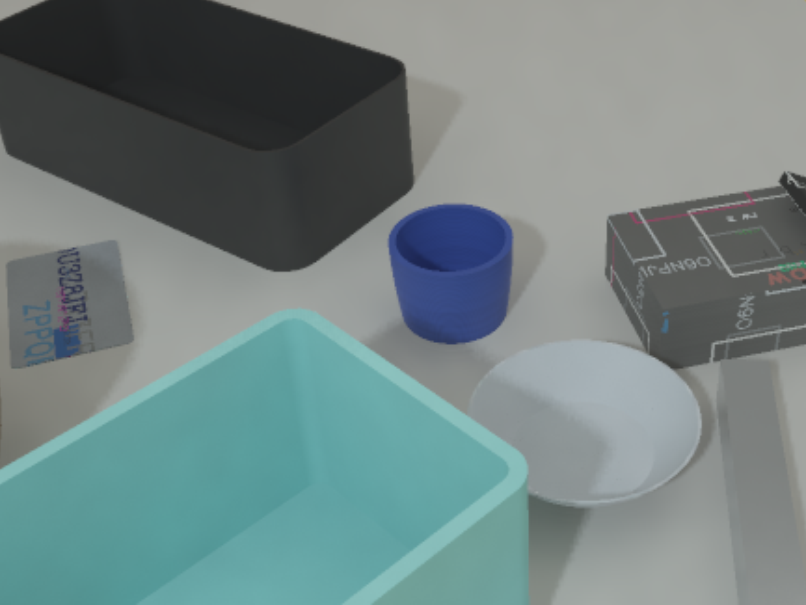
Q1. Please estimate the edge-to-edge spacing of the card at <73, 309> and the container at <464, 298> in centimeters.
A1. 12.2 cm

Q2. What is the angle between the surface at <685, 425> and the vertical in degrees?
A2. 37 deg

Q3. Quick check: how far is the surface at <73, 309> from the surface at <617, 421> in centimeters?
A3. 26.4 cm

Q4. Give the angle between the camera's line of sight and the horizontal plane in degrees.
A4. 38 deg

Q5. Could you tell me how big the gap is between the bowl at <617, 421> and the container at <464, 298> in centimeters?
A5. 3.9 cm

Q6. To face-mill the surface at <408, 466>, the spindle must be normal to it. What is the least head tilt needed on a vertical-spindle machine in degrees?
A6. 90 deg

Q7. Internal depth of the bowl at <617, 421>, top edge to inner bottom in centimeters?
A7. 1.9 cm

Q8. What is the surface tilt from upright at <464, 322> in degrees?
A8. 7 deg

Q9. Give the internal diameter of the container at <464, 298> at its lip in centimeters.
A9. 4.9 cm

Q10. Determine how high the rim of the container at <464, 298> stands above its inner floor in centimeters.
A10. 3.7 cm

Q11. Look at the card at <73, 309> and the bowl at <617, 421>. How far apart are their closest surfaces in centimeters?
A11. 17.2 cm

